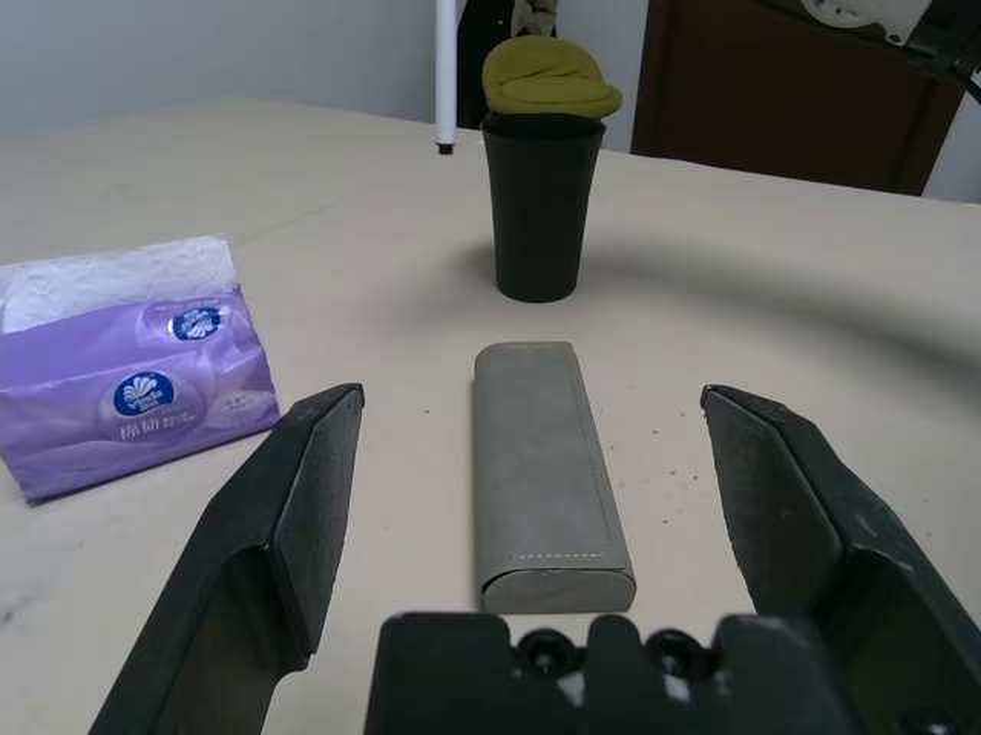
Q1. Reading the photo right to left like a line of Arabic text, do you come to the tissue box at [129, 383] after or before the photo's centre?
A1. after

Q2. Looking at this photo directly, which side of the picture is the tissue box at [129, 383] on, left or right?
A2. left

